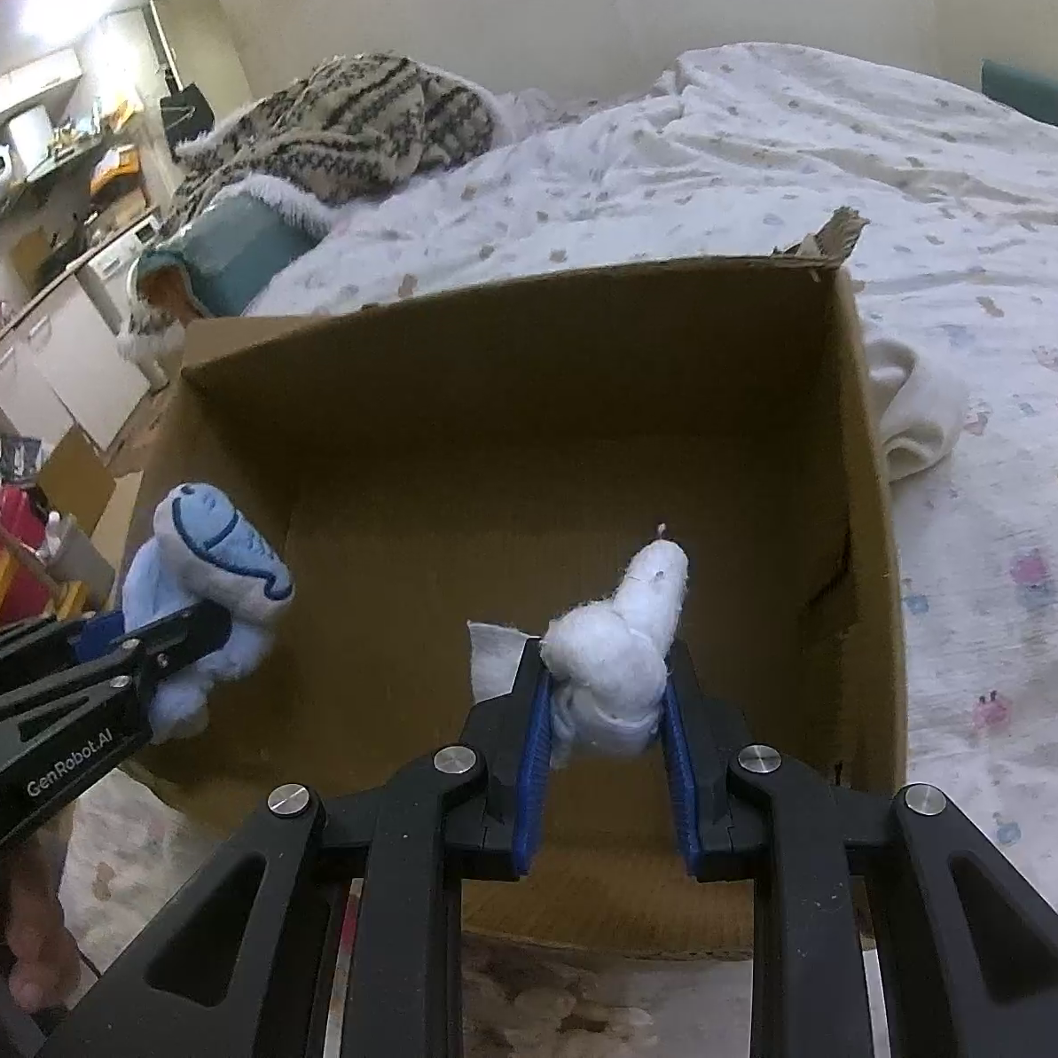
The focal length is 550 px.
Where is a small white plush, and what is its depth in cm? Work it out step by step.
Position in the image: (622, 642)
Endpoints: (545, 632), (664, 658)
Size in the image = √((664 - 545)² + (658 - 632)²) = 122 px
Physical size ≈ 2.3 cm
Distance from the camera = focal length · physical size / size in the image = 550 · 2.3 / 122 = 10.4 cm
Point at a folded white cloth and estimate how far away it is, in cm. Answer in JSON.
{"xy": [914, 420], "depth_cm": 21.7}
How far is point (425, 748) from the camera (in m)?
0.212
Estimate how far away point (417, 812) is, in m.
0.063
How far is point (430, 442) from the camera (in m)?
0.263
